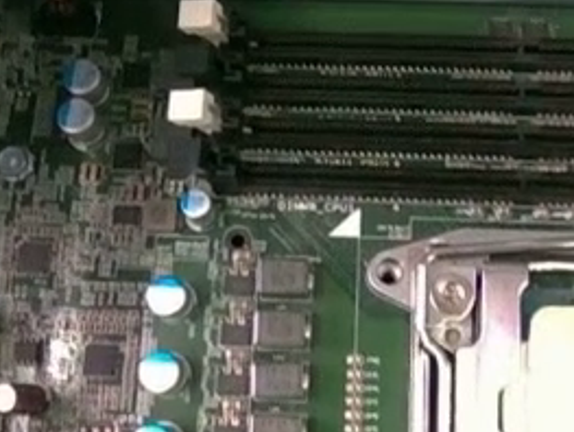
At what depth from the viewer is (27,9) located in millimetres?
202

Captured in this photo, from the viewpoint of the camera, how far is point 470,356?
0.555ft

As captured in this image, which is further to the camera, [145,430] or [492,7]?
[492,7]

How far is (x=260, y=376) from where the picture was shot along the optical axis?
170mm

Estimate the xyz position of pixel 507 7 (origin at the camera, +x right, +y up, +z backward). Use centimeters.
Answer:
(5.0, 4.7, -19.2)

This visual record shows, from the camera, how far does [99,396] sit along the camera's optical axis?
0.586 feet

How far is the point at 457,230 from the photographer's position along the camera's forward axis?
17.9 cm

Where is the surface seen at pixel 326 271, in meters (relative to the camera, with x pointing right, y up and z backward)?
(0.008, -0.012, -0.181)

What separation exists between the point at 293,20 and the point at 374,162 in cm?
3.8

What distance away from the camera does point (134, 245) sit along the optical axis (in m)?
0.186

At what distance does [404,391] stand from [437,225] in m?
0.035

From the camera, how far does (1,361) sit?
18.2 cm

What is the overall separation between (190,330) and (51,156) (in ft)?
0.164

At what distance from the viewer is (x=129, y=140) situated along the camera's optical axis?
19.2cm

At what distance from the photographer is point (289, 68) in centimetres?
19.2

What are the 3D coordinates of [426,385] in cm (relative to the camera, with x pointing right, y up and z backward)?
(2.8, -3.4, -17.0)

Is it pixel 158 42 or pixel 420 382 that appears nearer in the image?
pixel 420 382

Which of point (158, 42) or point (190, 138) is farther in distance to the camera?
point (158, 42)

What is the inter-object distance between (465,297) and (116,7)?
0.336 ft

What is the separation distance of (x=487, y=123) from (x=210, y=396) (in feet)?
0.267

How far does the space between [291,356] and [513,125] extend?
6.8 cm
